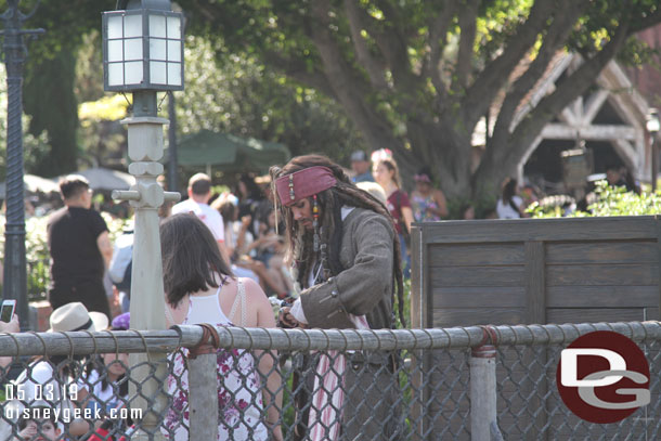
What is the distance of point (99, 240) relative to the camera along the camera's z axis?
1648 centimetres

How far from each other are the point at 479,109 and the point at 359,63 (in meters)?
2.01

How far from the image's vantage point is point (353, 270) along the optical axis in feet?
24.3

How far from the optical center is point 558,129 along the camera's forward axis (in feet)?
173

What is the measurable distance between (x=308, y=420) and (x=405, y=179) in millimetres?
23149

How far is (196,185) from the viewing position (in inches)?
707

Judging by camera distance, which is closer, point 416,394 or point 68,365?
point 68,365

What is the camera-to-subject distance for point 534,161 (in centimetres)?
6291

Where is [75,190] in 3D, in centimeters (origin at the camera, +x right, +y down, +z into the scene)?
(-208, -25, 1616)

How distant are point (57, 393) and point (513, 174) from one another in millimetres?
25223

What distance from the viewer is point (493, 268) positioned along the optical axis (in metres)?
8.41

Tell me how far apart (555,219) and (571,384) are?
2298 mm

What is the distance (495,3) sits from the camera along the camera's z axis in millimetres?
30172

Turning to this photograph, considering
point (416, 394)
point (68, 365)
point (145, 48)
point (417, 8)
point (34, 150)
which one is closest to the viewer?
point (68, 365)

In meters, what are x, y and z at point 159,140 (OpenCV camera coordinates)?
(-0.58, -0.27, 6.70)

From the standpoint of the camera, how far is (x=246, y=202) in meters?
31.1

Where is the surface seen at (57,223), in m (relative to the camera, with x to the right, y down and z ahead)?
(-2.24, 0.03, 16.28)

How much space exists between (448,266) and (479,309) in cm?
28

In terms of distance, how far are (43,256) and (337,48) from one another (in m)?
5.71

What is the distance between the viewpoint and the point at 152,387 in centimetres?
502

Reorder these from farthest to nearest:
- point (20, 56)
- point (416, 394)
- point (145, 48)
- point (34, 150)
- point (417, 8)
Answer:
point (34, 150), point (417, 8), point (20, 56), point (145, 48), point (416, 394)

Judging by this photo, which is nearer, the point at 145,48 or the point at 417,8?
the point at 145,48

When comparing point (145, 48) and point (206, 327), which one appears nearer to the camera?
point (206, 327)
